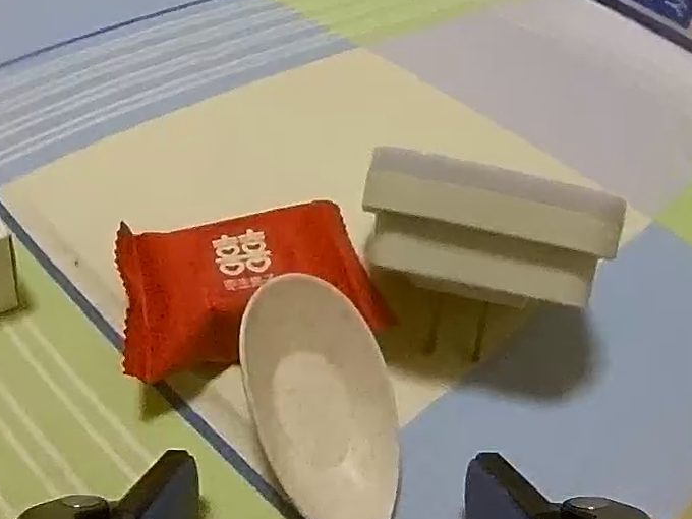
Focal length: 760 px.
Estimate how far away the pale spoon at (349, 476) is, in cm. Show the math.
Actual span: about 2.9 cm
Edges: (278, 493), (400, 465)
Apparent span = sqrt((400 - 278)^2 + (493 - 465)^2) = 125 px
Depth = focal length * actual span / apparent span = 760 * 2.9 / 125 = 17.6 cm
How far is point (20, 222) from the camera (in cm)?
22.1
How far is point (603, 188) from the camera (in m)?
0.270
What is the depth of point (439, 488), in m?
0.175
